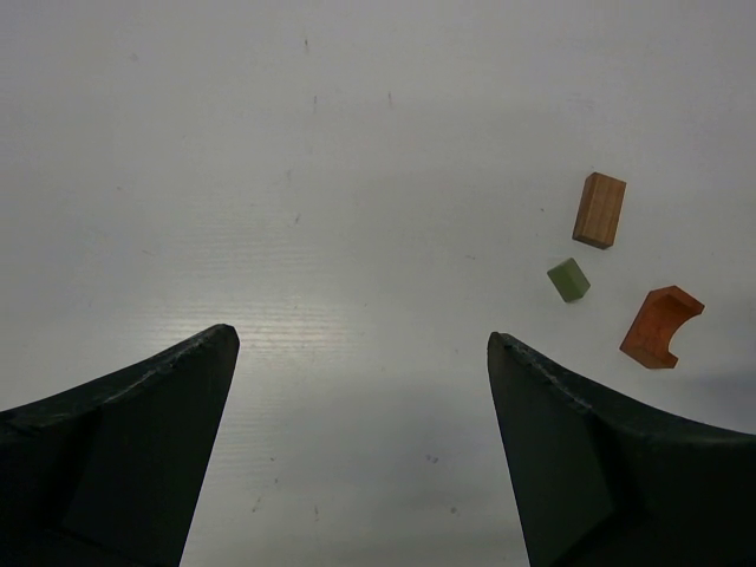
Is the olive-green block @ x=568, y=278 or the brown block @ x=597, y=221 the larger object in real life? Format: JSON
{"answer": "brown block"}
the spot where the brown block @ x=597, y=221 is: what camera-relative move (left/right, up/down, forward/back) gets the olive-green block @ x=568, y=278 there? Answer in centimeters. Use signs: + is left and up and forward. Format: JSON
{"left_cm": -2.7, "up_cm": 4.7, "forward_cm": 0.7}
